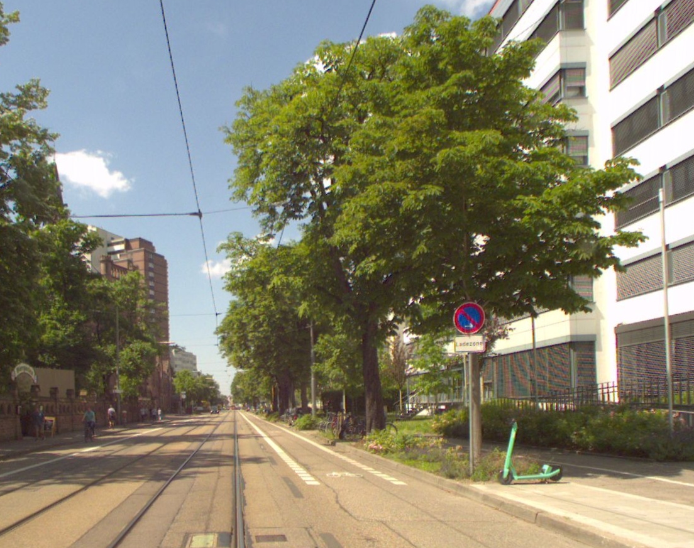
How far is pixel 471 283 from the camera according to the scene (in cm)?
1379

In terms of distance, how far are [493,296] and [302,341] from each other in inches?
1085

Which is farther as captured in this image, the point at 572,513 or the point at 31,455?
the point at 31,455

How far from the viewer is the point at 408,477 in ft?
44.8

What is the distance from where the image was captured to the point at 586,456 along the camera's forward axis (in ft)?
53.7

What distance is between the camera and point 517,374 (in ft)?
116

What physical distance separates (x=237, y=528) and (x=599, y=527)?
4.24m

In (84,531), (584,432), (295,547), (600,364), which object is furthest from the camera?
(600,364)

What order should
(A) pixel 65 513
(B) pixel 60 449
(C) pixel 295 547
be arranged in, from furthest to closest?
(B) pixel 60 449 → (A) pixel 65 513 → (C) pixel 295 547

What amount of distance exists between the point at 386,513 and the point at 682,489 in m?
5.08

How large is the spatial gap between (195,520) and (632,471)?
9344 millimetres

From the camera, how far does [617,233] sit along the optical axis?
40.6 feet

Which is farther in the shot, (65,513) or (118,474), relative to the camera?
(118,474)

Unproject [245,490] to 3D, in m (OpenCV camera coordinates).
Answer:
(-1.84, 3.83, 10.49)

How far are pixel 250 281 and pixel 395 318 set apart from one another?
6.24 meters

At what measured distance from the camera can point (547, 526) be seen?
318 inches

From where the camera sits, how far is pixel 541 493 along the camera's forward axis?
10172 millimetres

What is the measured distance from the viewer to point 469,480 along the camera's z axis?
38.1ft

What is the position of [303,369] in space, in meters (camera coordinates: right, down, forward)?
(-3.24, 6.51, 42.51)

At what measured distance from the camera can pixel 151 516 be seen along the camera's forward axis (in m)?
7.75

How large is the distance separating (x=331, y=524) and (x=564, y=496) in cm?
414

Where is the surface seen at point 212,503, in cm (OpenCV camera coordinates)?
(-213, 354, 900)

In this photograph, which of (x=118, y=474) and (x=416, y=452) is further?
(x=416, y=452)
